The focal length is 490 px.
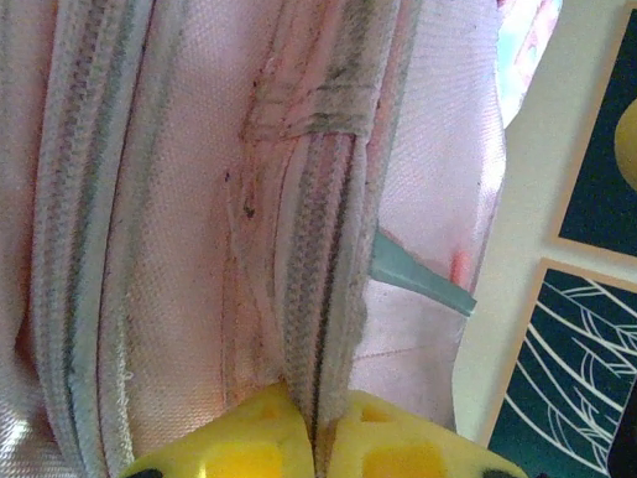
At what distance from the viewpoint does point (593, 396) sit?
0.611 meters

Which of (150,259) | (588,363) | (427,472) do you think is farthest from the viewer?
(588,363)

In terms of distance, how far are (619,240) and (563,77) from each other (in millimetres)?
228

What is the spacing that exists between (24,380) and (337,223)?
6.5cm

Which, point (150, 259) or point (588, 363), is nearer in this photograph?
point (150, 259)

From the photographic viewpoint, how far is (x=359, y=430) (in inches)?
2.93

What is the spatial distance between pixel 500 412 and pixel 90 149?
677mm

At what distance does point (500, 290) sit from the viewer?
66.2 cm

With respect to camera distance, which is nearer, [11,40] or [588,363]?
[11,40]

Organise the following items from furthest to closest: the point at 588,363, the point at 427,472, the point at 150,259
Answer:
the point at 588,363
the point at 150,259
the point at 427,472

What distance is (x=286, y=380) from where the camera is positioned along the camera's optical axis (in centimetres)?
8.7

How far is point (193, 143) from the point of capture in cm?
8.9

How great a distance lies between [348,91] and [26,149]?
2.15 inches

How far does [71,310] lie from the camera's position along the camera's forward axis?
8.4cm

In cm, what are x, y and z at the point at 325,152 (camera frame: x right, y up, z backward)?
(0.1, 1.4, -7.9)

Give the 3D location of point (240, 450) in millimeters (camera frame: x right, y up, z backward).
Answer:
(-11, -31, -71)

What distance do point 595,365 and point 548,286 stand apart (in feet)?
0.358

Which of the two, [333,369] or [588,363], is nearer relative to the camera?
[333,369]

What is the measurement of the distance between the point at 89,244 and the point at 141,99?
0.026m

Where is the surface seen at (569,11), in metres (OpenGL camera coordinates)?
(0.340, 0.308, -0.667)

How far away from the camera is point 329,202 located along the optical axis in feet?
0.259

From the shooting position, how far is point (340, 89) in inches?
3.17

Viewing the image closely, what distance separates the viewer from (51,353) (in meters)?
0.085
